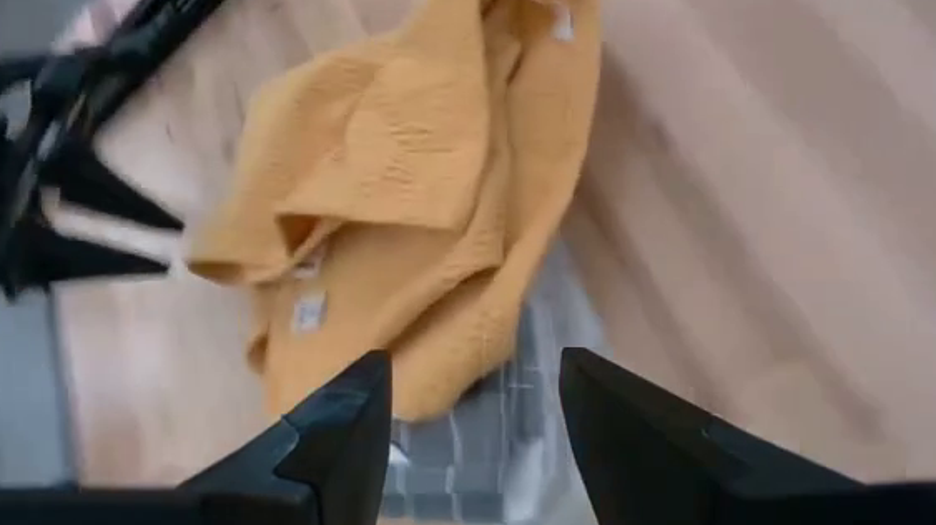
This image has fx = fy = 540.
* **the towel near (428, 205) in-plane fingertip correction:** 10 millimeters left and 4 millimeters up
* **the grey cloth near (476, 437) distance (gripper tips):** 139 millimeters
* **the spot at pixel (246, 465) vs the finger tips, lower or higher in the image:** lower
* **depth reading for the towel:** 247 millimeters
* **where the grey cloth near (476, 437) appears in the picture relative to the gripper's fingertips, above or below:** below
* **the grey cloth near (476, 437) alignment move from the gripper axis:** 11 millimeters right and 91 millimeters down
